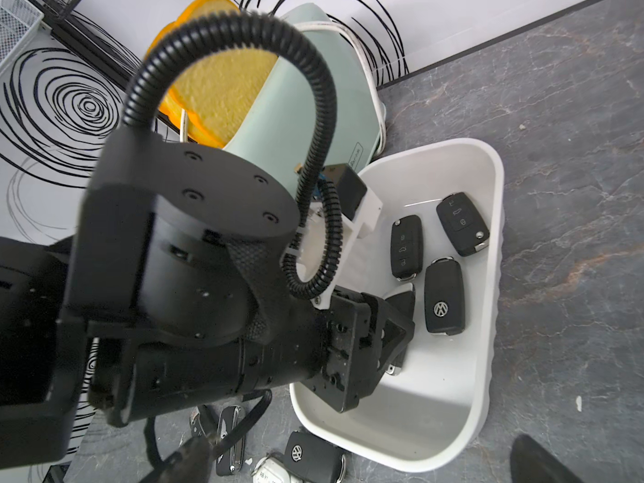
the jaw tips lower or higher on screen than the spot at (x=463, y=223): lower
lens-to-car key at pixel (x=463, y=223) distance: 29 cm
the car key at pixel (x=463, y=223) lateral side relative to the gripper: right
